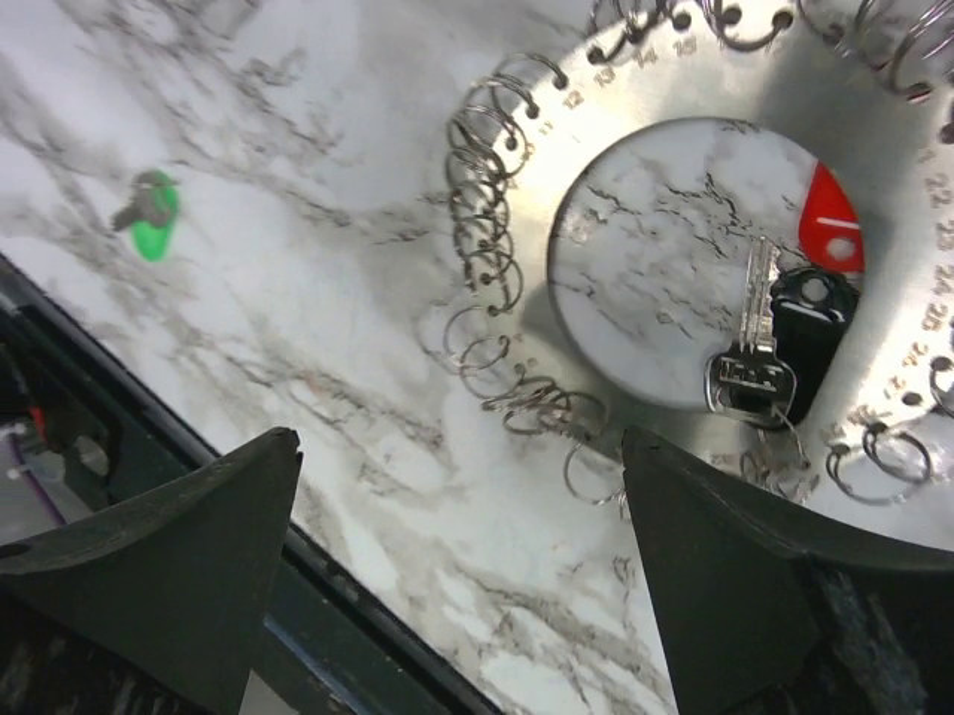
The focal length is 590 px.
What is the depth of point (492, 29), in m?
0.17
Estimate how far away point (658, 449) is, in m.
0.12
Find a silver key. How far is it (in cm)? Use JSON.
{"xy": [750, 386], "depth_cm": 17.0}
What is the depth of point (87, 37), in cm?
25.6
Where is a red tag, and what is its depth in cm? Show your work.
Position in the image: (829, 231)
Opposite edges: (831, 176), (831, 271)
Apparent size = 271 - 176 = 95 px
Real size ≈ 2.4 cm
Depth = focal length × real size / apparent size = 590 × 2.4 / 95 = 14.9 cm
